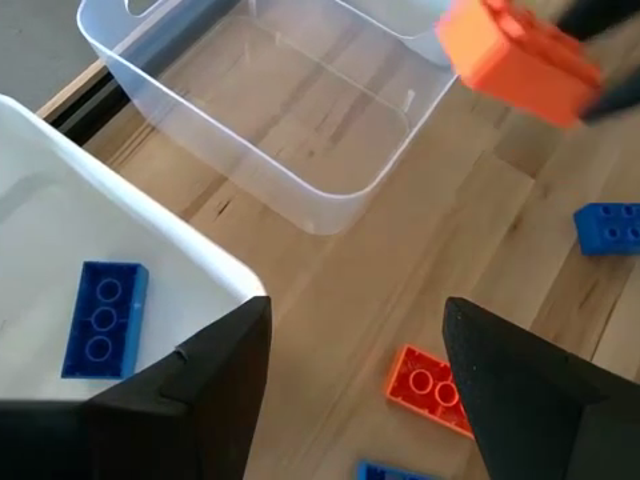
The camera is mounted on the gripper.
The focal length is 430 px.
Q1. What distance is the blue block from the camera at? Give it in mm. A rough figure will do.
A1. Approximately 238 millimetres.

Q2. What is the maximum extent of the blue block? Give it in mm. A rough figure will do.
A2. Approximately 64 millimetres.

